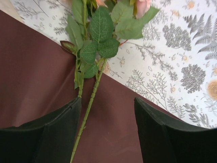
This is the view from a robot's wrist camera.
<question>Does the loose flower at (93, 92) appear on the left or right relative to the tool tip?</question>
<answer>Left.</answer>
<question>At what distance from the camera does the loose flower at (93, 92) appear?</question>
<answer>About 22.2 cm.</answer>
